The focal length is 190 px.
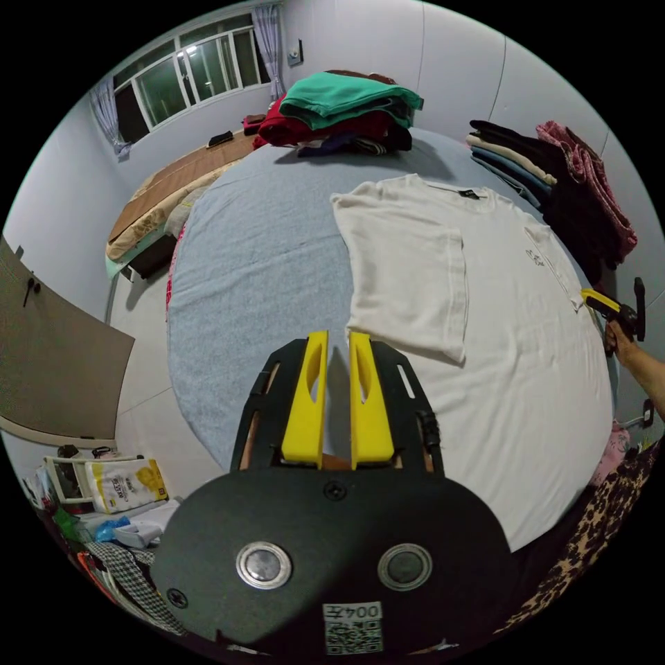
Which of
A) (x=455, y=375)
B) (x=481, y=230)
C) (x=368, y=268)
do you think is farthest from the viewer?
(x=481, y=230)

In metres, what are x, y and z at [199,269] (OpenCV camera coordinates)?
(-0.213, -0.107, 0.251)

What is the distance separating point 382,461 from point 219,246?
349mm

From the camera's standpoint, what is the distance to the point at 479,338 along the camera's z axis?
20.4 cm

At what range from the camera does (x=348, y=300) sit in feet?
0.738

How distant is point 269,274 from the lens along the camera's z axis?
9.51 inches

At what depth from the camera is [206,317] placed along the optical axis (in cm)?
22.3

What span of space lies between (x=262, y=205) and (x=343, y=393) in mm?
354

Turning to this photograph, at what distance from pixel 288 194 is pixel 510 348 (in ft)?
1.465

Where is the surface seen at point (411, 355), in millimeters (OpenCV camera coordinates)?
(82, 18, 200)

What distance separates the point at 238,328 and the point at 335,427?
0.157 m

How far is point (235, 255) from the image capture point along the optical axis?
0.257 meters

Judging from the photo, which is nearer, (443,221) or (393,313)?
(393,313)

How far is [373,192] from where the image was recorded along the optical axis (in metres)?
0.290

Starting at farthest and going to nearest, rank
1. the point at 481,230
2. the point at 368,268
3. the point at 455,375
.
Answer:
the point at 481,230, the point at 368,268, the point at 455,375

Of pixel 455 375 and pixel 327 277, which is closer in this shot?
pixel 455 375

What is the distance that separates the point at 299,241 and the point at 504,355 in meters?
0.323

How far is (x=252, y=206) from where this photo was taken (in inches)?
11.85

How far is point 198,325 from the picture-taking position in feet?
0.719

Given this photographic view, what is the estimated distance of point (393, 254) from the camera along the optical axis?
243 millimetres

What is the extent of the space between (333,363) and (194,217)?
423 millimetres

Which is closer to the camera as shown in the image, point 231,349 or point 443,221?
point 231,349

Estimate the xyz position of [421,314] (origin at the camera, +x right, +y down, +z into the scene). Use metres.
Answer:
(0.100, -0.028, 0.214)
